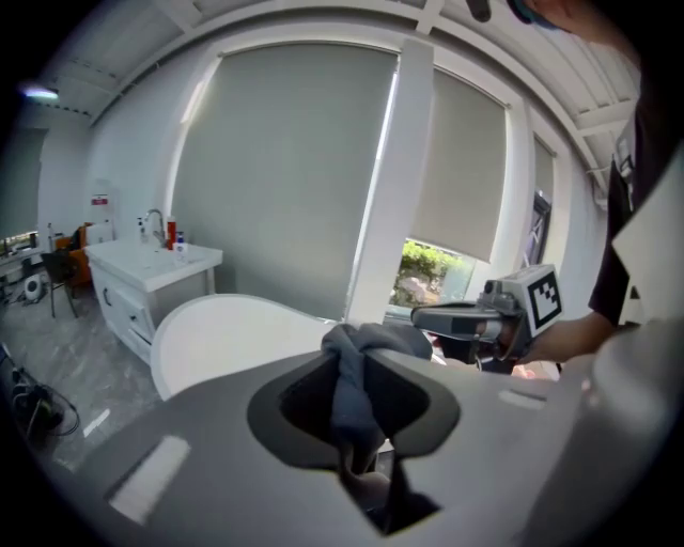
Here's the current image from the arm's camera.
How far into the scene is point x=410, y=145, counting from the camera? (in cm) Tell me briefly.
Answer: 67.6 centimetres or so.
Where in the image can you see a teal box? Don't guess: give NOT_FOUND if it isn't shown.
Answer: NOT_FOUND
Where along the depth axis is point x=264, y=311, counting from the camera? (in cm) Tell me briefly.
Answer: Maybe 80.0 centimetres.
